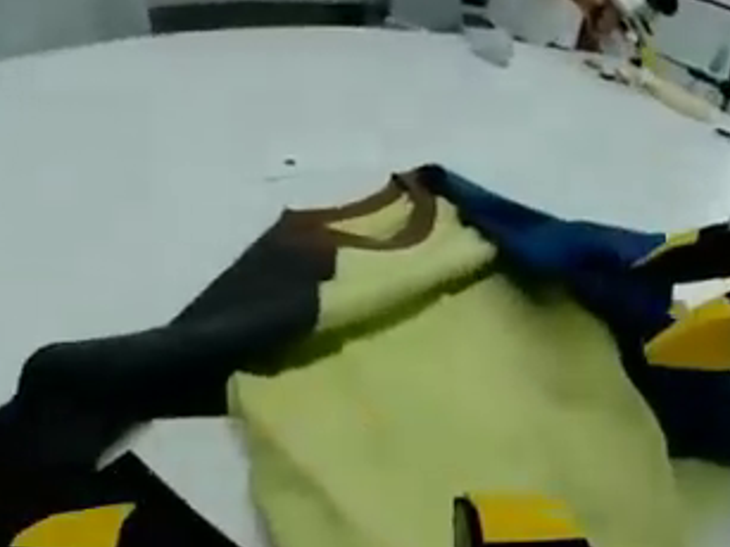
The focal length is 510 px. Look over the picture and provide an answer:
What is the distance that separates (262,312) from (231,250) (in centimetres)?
9.1

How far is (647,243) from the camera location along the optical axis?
31.2cm

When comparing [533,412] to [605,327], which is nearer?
[533,412]

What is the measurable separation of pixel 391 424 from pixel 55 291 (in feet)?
0.649

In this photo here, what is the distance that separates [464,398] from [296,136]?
31.7 cm

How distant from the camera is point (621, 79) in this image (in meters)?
1.219

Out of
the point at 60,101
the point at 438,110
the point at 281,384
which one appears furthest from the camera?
the point at 438,110

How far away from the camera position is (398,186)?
0.404 metres

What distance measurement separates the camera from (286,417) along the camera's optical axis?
0.658ft

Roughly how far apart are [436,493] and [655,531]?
0.114 metres

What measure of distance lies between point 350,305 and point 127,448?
0.125m

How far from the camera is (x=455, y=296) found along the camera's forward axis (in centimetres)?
30.0

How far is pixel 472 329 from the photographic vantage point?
0.277 metres

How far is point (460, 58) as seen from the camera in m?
0.917

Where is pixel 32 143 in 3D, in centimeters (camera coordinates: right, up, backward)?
(-31.0, 12.7, -39.1)

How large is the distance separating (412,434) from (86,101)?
0.513 metres

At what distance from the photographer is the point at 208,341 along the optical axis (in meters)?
0.210

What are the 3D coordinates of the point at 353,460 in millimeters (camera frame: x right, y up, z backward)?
(-3, -74, -192)

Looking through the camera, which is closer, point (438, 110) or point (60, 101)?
point (60, 101)

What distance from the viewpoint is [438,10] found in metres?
2.217

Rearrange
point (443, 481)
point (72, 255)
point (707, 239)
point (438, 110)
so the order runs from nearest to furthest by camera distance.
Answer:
point (443, 481) → point (707, 239) → point (72, 255) → point (438, 110)

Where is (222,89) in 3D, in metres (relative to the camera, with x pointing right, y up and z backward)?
(-0.164, 0.221, -0.555)

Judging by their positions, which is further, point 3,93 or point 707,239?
point 3,93
